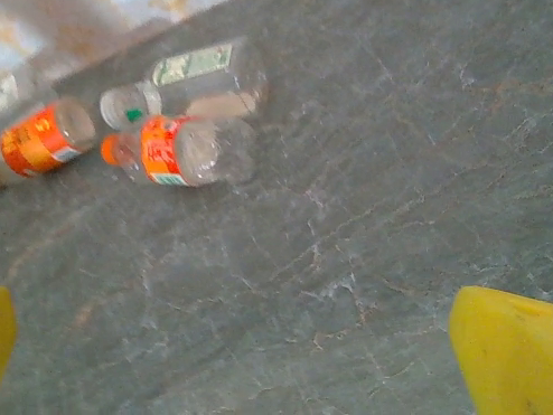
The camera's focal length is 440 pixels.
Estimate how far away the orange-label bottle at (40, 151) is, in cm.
44.0
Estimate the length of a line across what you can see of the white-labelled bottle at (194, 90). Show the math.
Real size ≈ 16.2 cm
Endpoints: (103, 117), (264, 71)
Size in pixels = √((264 - 103)² + (117 - 71)²) = 167 px
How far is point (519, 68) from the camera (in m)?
0.311
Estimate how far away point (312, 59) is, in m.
0.407
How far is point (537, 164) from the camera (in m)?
0.267
